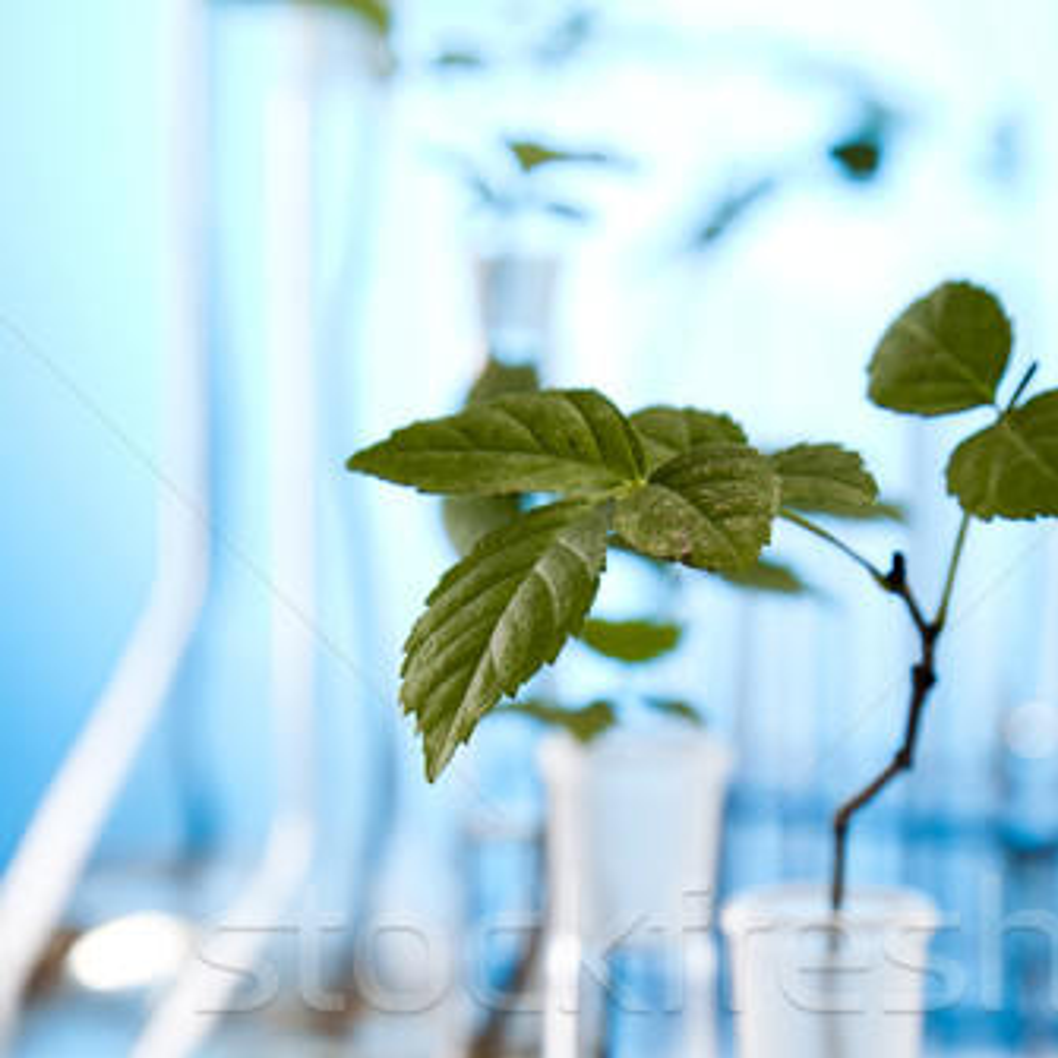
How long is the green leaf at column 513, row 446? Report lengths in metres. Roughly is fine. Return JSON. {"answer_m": 0.04}
